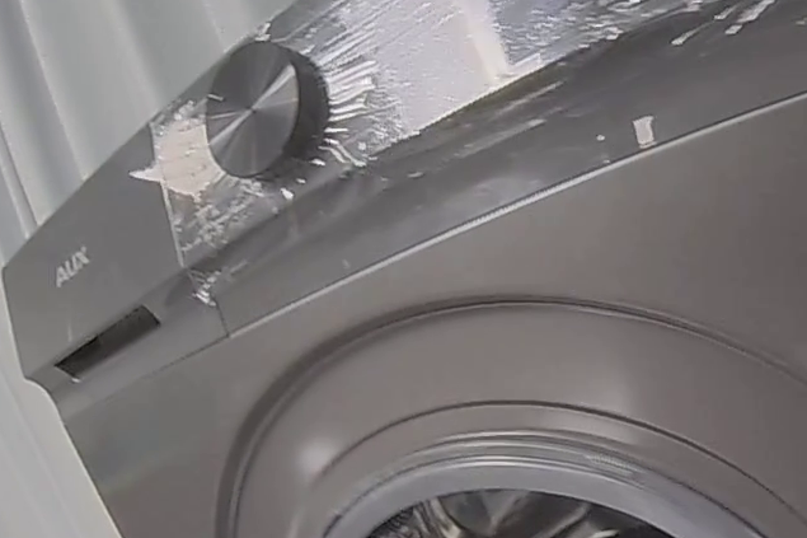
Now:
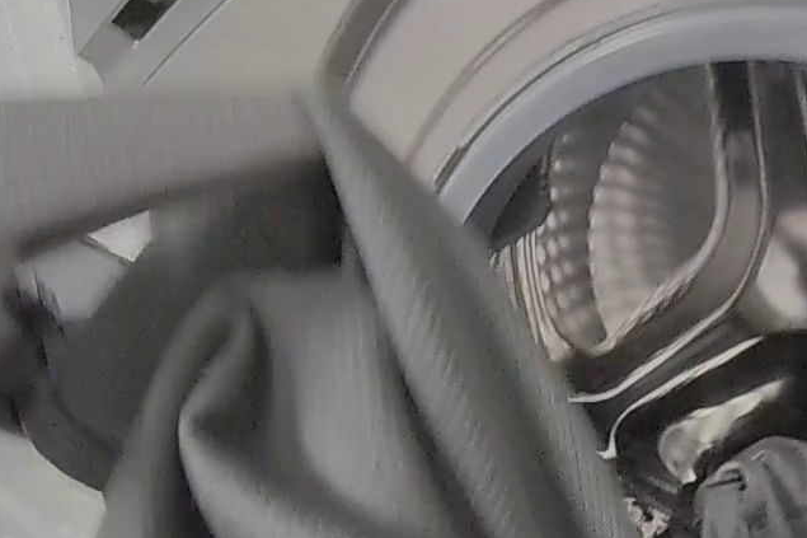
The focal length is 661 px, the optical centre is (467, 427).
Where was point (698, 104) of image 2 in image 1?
hidden
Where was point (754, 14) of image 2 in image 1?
[514, 460]
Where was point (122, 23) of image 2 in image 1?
[63, 365]
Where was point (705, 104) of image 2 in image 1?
hidden
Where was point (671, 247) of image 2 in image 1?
hidden
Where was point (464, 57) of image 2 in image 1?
[329, 454]
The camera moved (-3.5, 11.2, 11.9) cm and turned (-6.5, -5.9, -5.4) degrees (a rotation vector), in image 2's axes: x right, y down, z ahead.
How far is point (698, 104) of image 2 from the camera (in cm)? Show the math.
Same point in image 1: hidden, so can't triangulate
Estimated depth ≈ 45.7 cm
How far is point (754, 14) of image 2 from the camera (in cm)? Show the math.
Same point in image 1: (514, 460)
Lens distortion: too large to triangulate
Estimated depth ≈ 17.3 cm
